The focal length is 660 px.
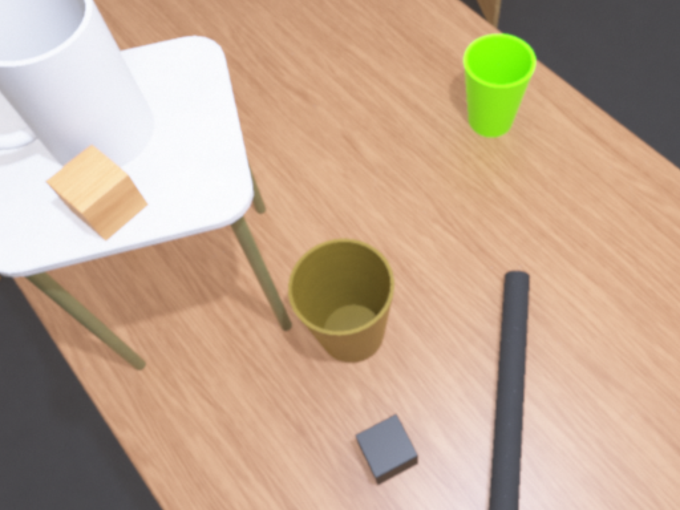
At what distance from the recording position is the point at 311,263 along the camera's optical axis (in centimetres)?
56.4

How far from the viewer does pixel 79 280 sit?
68.8 cm

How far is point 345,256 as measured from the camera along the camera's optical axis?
1.881 ft

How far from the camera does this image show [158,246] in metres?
0.70

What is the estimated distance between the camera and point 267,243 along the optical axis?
0.69 metres

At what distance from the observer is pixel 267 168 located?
0.73 m

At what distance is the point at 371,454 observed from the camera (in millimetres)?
536

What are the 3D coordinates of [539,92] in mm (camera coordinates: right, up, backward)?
(231, 187, -744)

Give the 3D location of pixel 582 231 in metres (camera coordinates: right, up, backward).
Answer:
(0.248, 0.024, -0.654)

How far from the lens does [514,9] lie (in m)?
2.04

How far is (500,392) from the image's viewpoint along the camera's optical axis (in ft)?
1.86
